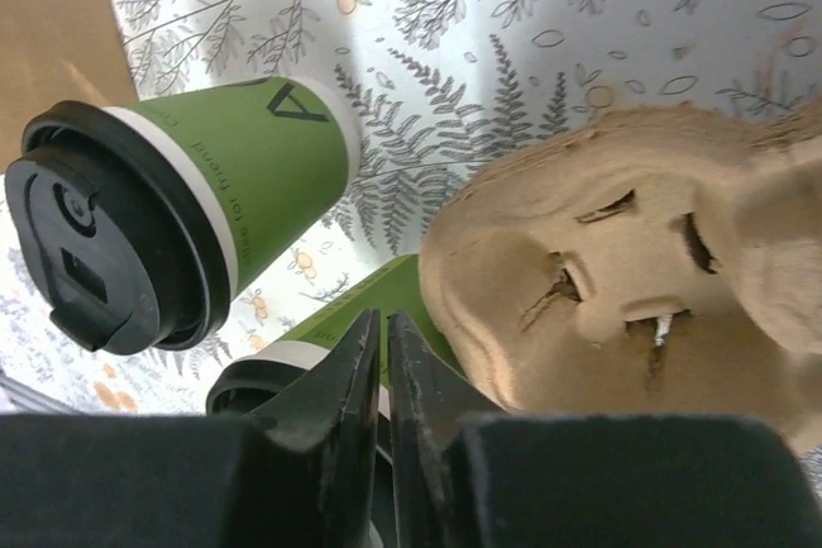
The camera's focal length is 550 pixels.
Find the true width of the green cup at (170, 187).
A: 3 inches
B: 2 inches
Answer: A
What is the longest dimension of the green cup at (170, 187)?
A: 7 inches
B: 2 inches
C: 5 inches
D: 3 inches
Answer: C
